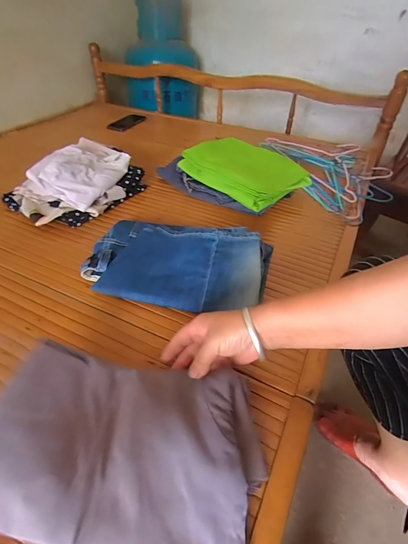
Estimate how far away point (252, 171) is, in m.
0.718
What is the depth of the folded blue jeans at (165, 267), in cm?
54.2
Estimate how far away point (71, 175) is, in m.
0.671
